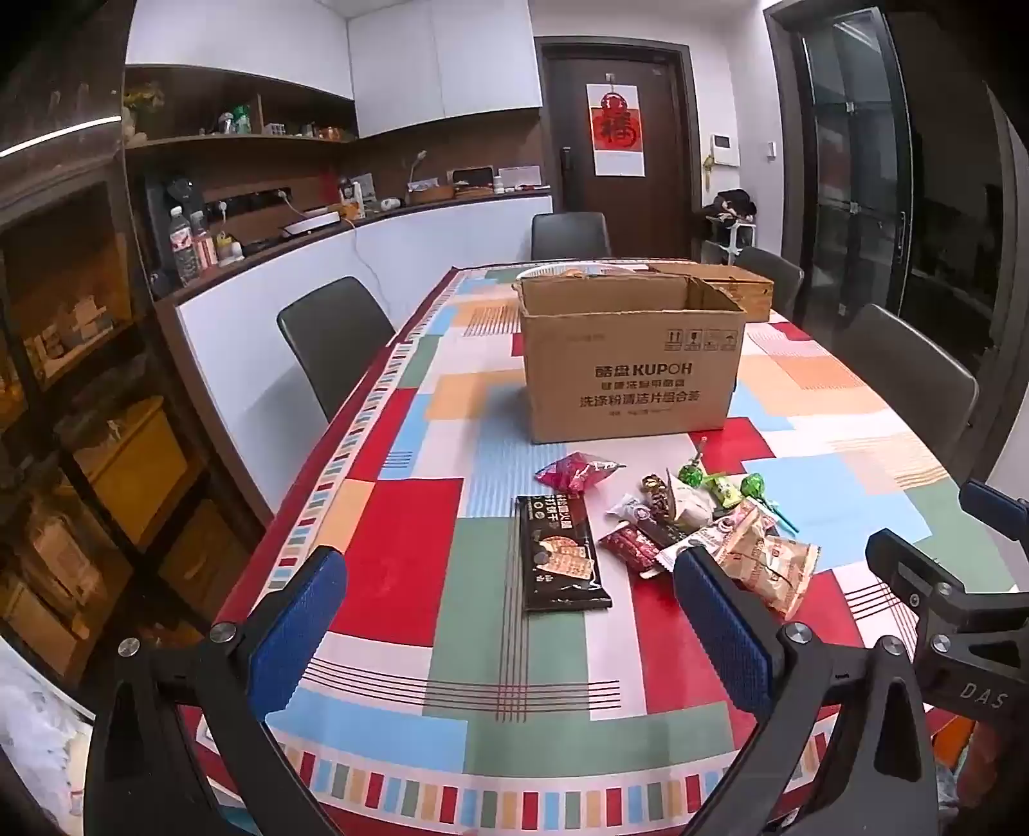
For a two-finger grasp, how wide is the dark cracker pack in millimeters?

Roughly 59 mm.

How far away from the viewer does the cardboard box seen at column 609, row 343 sit in millimeters?

Roughly 358 mm.

what depth is the dark cracker pack at
Answer in millimeters.

Roughly 298 mm.

